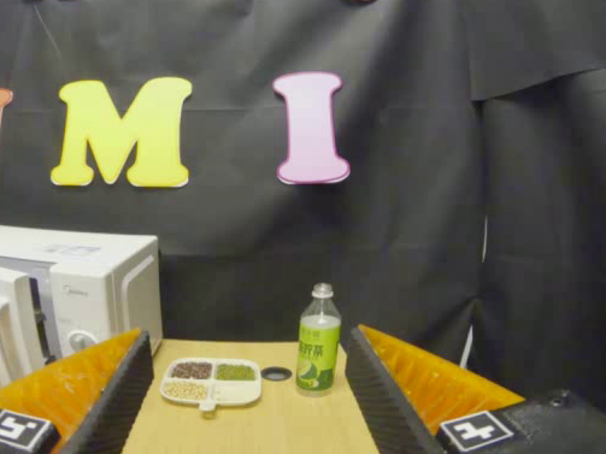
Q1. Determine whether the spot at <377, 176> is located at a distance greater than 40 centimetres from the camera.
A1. yes

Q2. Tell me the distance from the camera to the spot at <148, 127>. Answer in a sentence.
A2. In camera coordinates, the spot at <148, 127> has a depth of 84.4 centimetres.

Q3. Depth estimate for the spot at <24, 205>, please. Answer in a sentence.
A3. The estimated depth of the spot at <24, 205> from the camera is 79.5 centimetres.

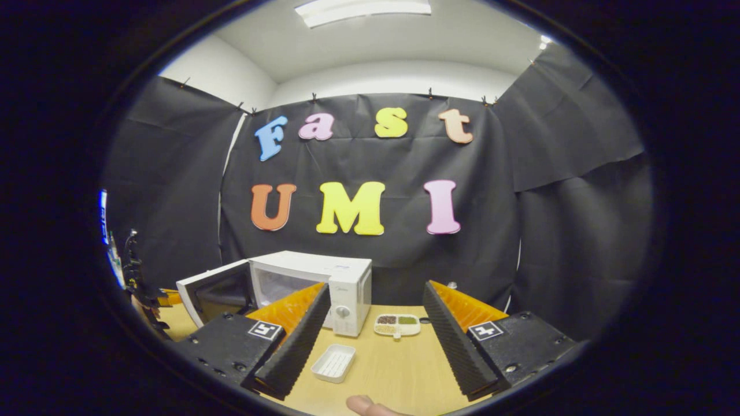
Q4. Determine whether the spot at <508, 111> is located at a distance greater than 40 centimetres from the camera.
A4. yes

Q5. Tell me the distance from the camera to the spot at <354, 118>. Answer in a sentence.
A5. In camera coordinates, the spot at <354, 118> has a depth of 102.8 centimetres.

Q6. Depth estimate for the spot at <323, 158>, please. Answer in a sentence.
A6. The estimated depth of the spot at <323, 158> from the camera is 102.2 centimetres.

